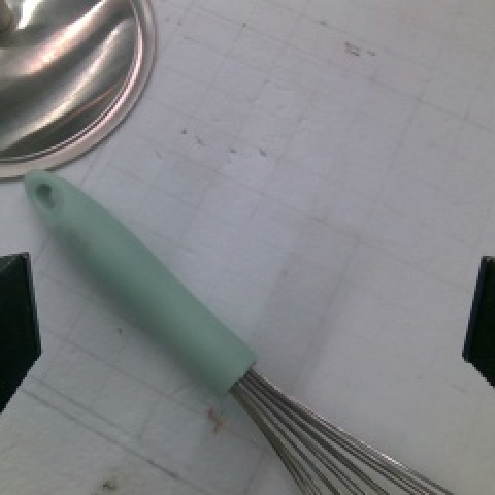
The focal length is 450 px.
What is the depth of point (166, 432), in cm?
18.2
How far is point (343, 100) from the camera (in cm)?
21.8
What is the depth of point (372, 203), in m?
0.20
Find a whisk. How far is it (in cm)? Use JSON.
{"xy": [335, 465], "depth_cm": 17.8}
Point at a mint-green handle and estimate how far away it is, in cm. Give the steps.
Position in the image: (97, 242)
Endpoints: (27, 174), (236, 379)
Size in the image = √((236 - 27)² + (379 - 174)²) = 293 px
Actual size ≈ 12.4 cm
Depth = focal length · actual size / size in the image = 450 · 12.4 / 293 = 19.0 cm
